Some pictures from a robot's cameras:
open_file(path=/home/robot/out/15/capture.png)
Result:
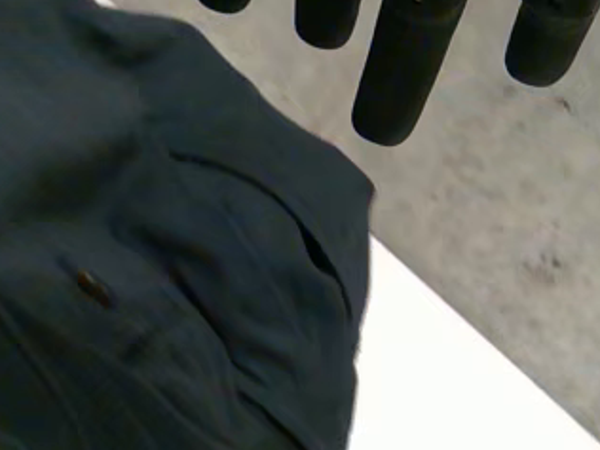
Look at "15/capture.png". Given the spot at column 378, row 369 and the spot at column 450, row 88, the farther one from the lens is the spot at column 450, row 88.
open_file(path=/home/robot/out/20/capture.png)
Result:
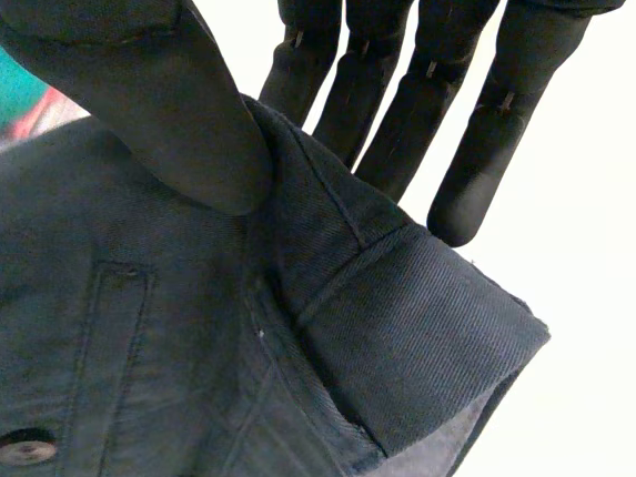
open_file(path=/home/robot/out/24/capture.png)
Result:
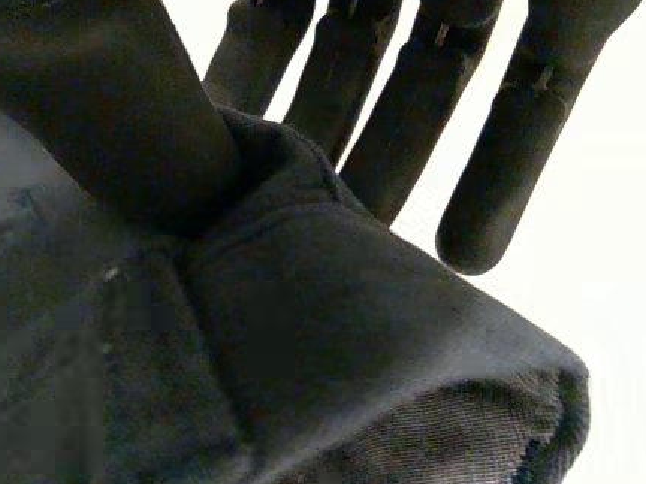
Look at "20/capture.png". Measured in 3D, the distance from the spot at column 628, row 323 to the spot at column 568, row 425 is 0.15 metres.
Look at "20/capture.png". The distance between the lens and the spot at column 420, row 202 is 0.59 metres.
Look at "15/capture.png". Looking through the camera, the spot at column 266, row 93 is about 0.68 metres away.
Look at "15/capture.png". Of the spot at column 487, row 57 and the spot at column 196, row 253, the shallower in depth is the spot at column 196, row 253.
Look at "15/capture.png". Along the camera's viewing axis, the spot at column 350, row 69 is 0.65 metres out.
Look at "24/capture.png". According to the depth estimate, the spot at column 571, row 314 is 0.54 metres from the camera.
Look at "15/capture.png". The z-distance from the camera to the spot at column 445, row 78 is 0.62 metres.
